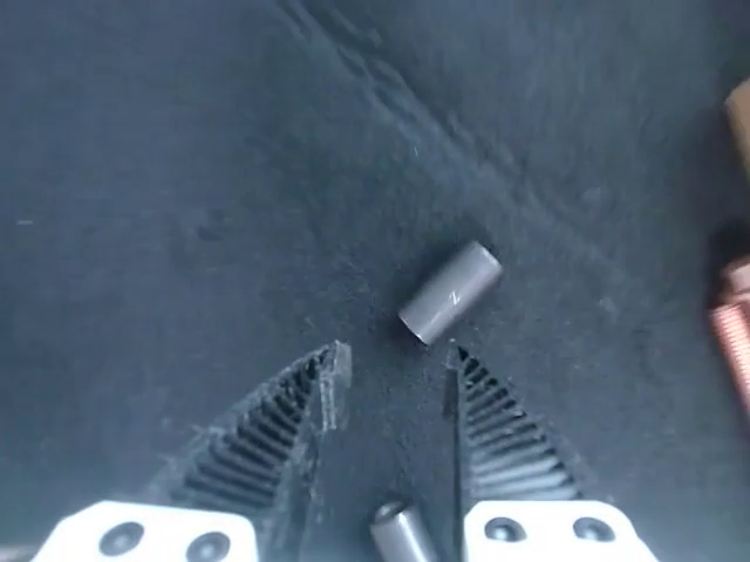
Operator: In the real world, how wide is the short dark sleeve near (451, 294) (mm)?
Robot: 16 millimetres
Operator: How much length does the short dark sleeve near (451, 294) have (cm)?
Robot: 3.8 centimetres
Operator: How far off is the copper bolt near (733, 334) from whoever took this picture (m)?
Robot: 0.176 metres
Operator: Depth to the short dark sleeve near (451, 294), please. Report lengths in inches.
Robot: 7.0 inches
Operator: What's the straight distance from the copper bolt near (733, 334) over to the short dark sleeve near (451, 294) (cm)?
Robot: 9.4 centimetres
